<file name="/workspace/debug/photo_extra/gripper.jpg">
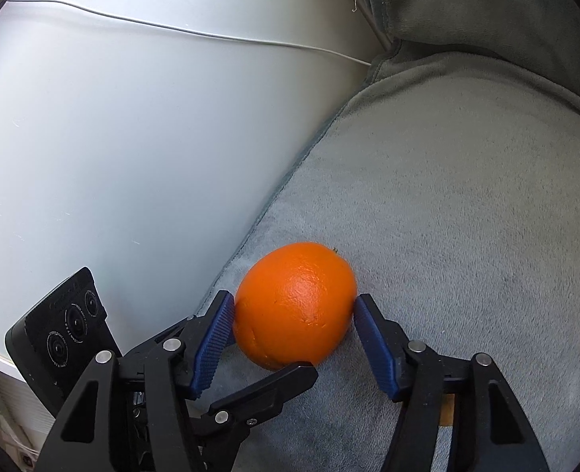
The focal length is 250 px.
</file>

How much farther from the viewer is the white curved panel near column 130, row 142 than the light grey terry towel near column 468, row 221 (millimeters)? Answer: 33
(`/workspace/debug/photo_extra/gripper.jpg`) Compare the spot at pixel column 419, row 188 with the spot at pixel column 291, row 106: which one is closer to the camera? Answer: spot at pixel column 419, row 188
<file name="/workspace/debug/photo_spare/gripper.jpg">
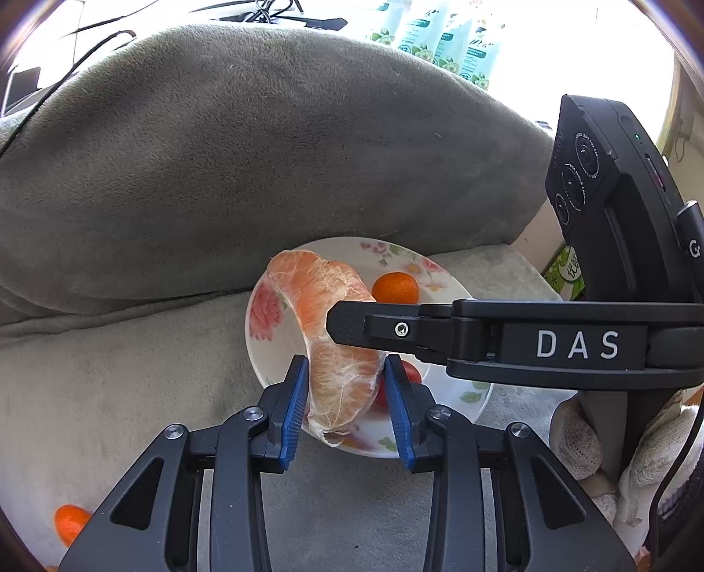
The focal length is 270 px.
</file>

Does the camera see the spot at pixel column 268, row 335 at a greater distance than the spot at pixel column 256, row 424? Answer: Yes
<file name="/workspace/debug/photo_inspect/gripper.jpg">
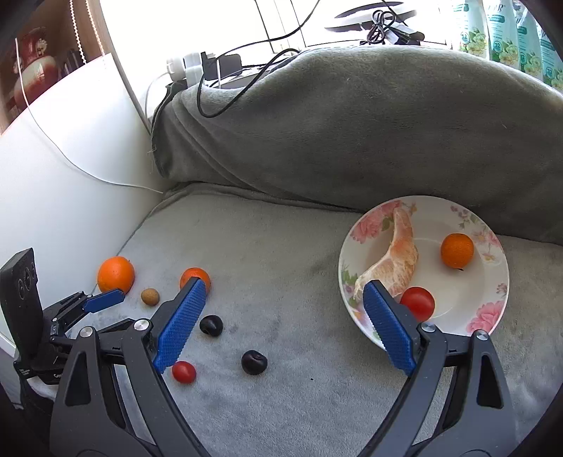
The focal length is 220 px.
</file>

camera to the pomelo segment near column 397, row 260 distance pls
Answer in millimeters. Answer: 166
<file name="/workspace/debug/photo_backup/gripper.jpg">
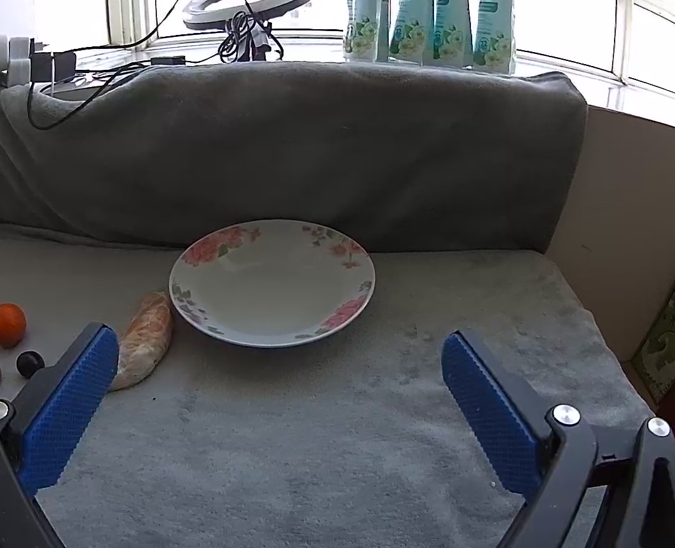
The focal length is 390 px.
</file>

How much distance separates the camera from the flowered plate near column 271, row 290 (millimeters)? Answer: 354
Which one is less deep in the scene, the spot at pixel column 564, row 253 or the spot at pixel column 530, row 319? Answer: spot at pixel column 530, row 319
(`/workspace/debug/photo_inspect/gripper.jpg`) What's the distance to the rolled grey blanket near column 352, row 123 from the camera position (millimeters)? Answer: 176
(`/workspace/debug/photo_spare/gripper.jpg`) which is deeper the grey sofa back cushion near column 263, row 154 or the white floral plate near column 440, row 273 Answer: white floral plate
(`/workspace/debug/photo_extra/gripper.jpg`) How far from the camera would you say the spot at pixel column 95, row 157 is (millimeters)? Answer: 131
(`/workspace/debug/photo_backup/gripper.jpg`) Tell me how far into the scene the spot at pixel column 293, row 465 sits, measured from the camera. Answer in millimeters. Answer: 223
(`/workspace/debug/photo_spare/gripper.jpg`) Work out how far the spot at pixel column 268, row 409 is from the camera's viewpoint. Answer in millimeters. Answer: 81
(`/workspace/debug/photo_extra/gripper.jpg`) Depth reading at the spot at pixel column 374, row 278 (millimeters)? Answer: 135
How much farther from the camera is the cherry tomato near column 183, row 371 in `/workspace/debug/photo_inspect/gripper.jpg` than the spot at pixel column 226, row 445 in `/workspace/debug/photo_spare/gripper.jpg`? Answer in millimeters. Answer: 94
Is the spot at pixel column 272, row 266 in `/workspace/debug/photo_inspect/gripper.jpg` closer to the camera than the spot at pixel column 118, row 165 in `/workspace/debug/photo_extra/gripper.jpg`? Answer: No
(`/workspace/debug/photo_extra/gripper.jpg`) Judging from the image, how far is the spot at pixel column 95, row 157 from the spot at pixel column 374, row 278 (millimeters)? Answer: 208
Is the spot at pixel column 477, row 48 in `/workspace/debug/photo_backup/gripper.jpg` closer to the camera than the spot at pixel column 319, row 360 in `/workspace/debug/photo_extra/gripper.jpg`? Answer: No
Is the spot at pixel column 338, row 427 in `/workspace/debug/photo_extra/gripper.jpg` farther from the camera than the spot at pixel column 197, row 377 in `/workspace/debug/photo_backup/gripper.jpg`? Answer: No
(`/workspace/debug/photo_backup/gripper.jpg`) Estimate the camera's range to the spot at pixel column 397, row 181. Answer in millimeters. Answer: 377
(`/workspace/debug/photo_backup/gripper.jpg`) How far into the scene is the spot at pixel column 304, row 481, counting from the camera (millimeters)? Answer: 214
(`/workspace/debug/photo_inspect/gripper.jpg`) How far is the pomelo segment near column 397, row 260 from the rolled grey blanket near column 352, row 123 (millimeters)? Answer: 128
